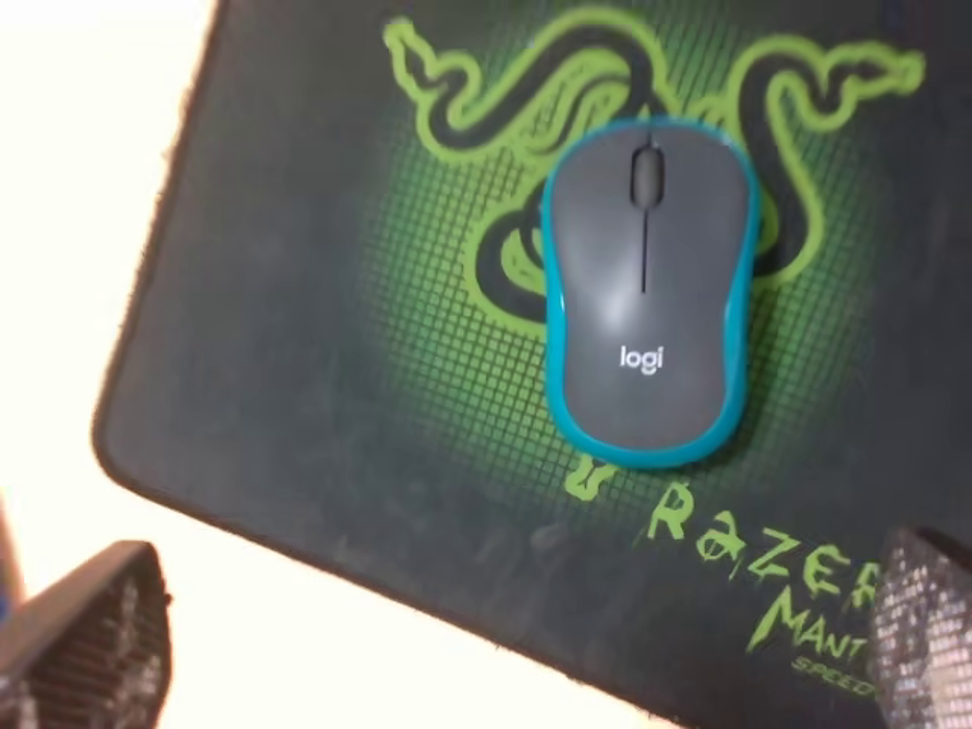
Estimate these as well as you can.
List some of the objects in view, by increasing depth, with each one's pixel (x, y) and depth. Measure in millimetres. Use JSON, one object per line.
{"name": "gray and teal mouse", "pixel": [650, 227], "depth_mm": 247}
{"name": "black green mouse pad", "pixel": [330, 350], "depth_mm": 296}

